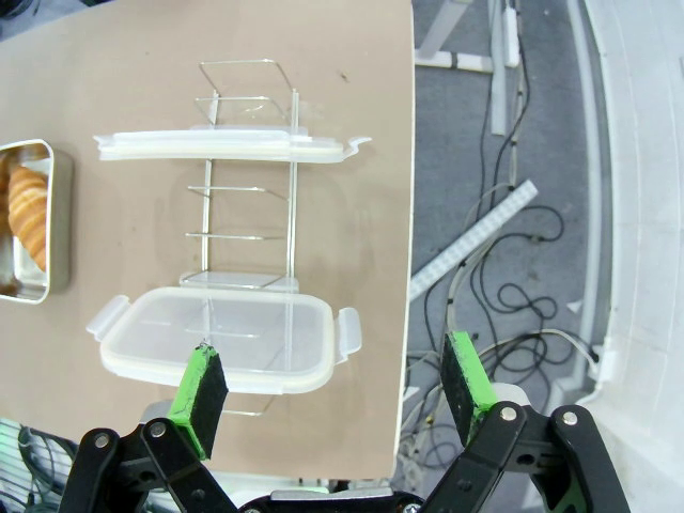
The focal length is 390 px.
lens-to-pixel x=41, y=90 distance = 36.7 centimetres.
measured depth of pixel x=430, y=98 = 124.3 centimetres.
pixel x=152, y=450 or pixel x=595, y=222 in front = Pixel x=152, y=450.
pixel x=593, y=260 observed depth = 128.2 centimetres.
estimated 3D distance, pixel x=595, y=222 to pixel x=430, y=98 = 78.8 centimetres.
measured distance pixel x=41, y=90 to pixel x=593, y=260 = 166.0 centimetres.
pixel x=152, y=450 distance from pixel x=359, y=373 = 34.0 centimetres.
